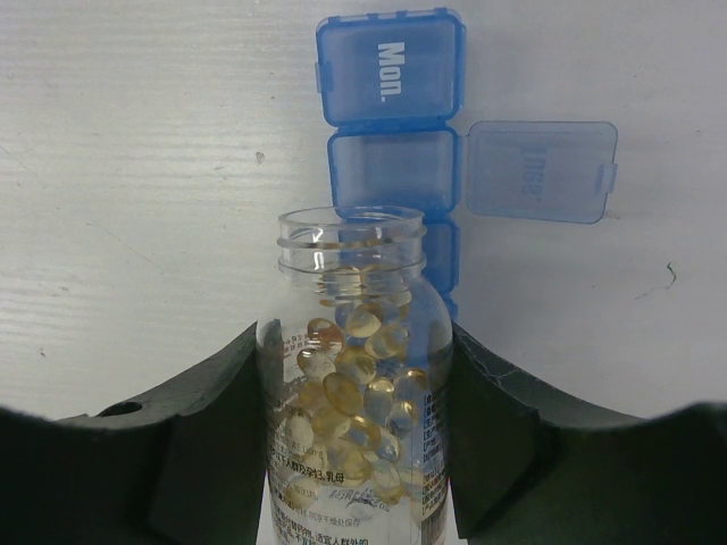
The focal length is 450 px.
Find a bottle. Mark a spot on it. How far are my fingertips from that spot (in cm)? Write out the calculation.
Where the fingertips would meet: pixel (358, 324), depth ≈ 14.9 cm
Bottle: pixel (354, 329), depth ≈ 9.7 cm
Ahead = object depth - fingertip depth = 9.7 - 14.9 = -5.2 cm
Right of the fingertips ≈ 0.0 cm
Down from the fingertips ≈ -0.5 cm
Total distance = √(ahead² + right² + down²) = √((-5.2)² + 0.0² + (-0.5)²) = 5.2 cm
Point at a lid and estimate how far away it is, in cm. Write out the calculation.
Pixel: (390, 68)
Edge pixels: (317, 74), (462, 64)
Size in pixels = √((462 - 317)² + (74 - 64)²) = 145 px
Actual size ≈ 3.9 cm
Distance from the camera = focal length × actual size / size in pixels = 450 × 3.9 / 145 = 12.1 cm
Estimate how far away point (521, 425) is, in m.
0.067
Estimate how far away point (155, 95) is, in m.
0.146
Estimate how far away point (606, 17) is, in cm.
13.0
